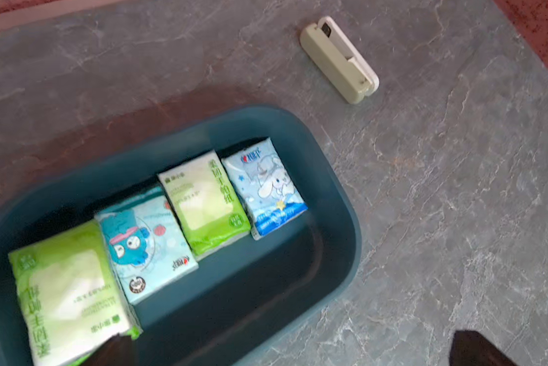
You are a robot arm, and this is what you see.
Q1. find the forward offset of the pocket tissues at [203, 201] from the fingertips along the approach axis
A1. Roughly 17.3 centimetres

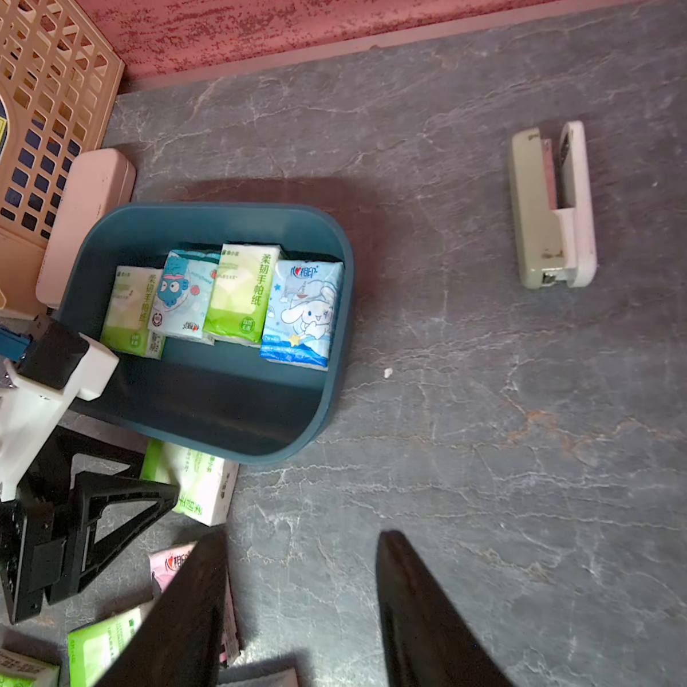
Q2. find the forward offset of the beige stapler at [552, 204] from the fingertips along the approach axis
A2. Roughly 19.5 centimetres

